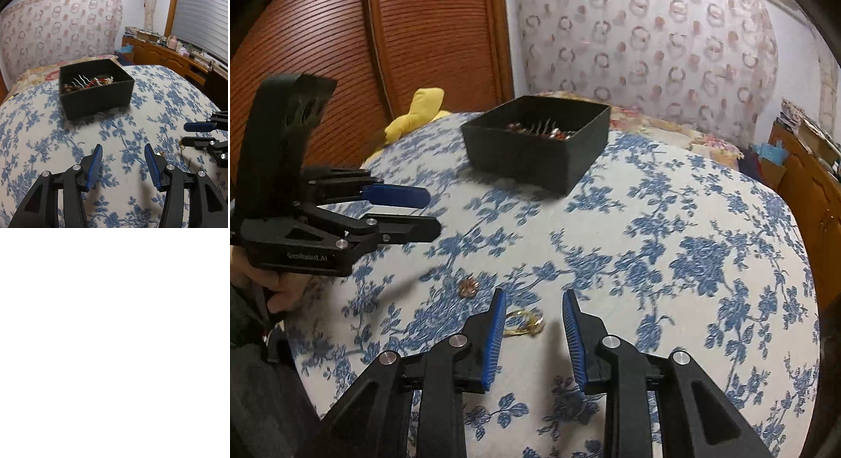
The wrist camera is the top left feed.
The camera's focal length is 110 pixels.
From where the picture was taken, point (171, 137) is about 16.9 cm away.
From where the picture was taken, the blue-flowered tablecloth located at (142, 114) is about 20.6 cm away.
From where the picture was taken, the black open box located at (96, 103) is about 18.2 cm away.
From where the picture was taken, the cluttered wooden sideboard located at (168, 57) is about 119.4 cm away.
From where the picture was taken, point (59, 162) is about 13.1 cm away.
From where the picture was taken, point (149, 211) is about 8.9 cm away.
